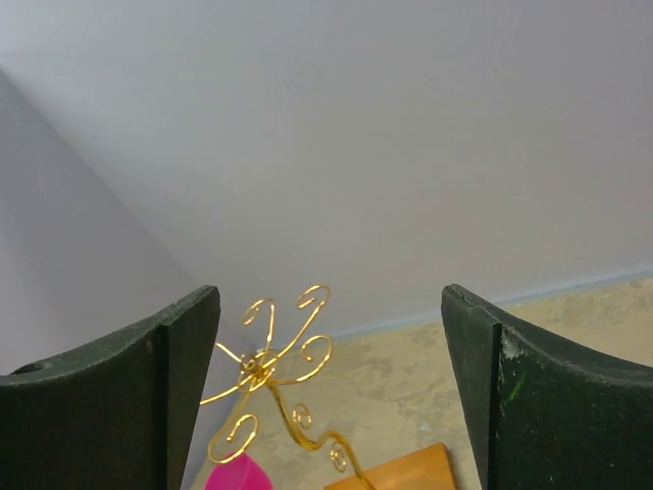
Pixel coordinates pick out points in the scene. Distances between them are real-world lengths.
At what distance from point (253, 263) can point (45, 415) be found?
2.956 feet

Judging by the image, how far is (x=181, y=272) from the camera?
1039mm

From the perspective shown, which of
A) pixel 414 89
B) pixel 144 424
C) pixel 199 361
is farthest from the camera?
pixel 414 89

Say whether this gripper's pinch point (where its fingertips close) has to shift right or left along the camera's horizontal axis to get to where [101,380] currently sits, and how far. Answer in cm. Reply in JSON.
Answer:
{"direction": "left", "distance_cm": 4.3}

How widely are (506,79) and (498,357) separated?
0.568 meters

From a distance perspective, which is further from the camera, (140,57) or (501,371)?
(140,57)

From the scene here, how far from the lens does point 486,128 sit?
608 mm

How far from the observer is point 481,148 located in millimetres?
629

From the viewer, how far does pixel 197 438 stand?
3.059 feet

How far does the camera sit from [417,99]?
612mm

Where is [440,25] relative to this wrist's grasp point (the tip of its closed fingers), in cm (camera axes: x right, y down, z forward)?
(14.7, -32.4, 39.3)

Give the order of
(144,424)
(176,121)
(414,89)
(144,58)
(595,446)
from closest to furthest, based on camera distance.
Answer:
1. (595,446)
2. (144,424)
3. (414,89)
4. (144,58)
5. (176,121)

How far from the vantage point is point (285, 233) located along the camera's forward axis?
2.817 ft

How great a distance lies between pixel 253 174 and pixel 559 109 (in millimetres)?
531

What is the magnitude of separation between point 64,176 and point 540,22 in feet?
3.098

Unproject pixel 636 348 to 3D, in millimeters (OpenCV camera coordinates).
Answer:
(432, 140, 564)

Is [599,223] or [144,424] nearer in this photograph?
[144,424]

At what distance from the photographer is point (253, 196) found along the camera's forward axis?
82.4 centimetres

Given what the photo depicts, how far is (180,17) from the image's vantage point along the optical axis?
0.640 metres

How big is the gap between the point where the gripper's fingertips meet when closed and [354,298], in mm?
775

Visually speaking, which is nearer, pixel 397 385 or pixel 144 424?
pixel 144 424

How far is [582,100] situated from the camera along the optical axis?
54.8 centimetres

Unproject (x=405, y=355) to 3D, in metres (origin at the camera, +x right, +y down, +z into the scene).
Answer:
(0.146, 0.212, 0.807)

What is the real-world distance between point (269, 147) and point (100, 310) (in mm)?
512

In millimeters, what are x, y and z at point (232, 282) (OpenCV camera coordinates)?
(-256, 80, 1013)

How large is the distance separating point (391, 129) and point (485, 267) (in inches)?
12.66

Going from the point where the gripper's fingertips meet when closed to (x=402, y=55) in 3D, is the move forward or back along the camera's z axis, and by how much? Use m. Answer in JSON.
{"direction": "forward", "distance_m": 0.430}
